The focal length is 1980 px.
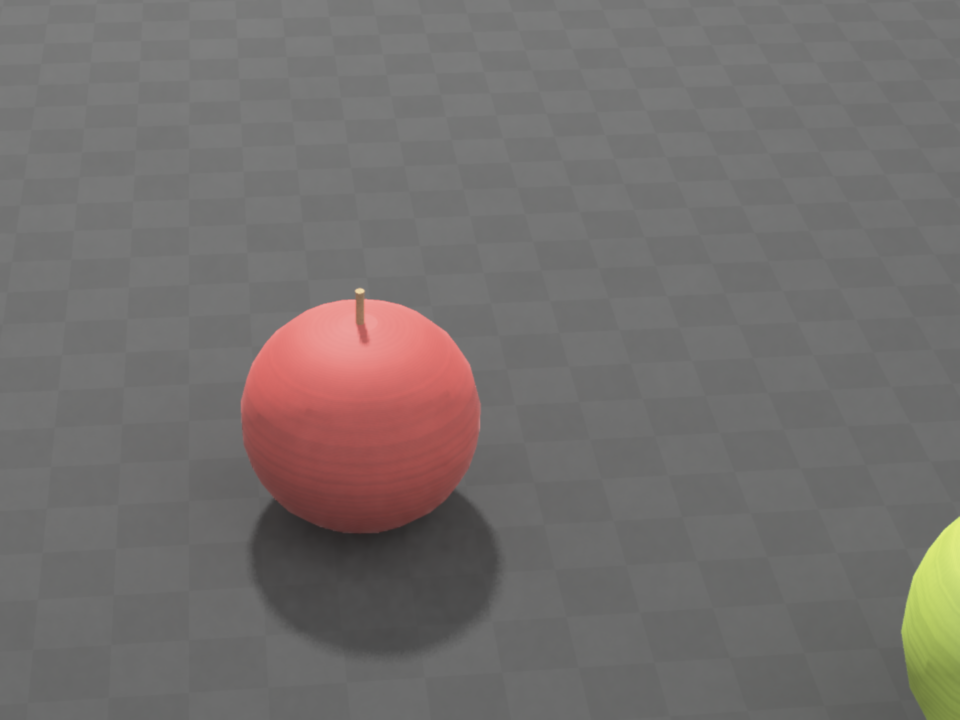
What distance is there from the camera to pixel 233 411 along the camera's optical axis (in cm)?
61.6

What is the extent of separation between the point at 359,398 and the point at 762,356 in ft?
0.573

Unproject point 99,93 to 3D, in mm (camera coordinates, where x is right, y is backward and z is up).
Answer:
(-154, -801, 108)

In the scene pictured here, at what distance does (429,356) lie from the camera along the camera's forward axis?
541mm

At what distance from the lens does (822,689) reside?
517 millimetres

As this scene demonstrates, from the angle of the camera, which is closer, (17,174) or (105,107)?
(17,174)

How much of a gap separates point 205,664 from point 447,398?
9.6cm

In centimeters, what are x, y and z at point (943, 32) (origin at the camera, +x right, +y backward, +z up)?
(20.5, -87.4, 14.5)

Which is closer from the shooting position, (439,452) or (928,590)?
(928,590)

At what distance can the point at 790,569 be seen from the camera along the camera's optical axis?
0.558 metres

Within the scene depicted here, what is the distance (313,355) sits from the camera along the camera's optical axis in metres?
0.536

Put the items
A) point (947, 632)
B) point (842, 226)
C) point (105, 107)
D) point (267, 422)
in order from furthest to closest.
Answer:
point (105, 107) > point (842, 226) > point (267, 422) > point (947, 632)

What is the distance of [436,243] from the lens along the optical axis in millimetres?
706

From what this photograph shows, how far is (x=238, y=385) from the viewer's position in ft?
2.060

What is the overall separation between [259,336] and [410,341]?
124 millimetres

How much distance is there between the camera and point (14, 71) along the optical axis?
2.678ft

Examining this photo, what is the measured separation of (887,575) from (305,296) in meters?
0.226

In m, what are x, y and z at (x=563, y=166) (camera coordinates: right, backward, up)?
(0.032, -0.758, 0.074)

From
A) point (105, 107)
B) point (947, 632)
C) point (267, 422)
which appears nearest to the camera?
point (947, 632)

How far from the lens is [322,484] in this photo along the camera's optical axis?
534mm

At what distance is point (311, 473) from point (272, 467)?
13 mm

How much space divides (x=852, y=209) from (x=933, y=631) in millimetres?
297

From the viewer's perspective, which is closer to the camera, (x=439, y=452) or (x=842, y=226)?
(x=439, y=452)
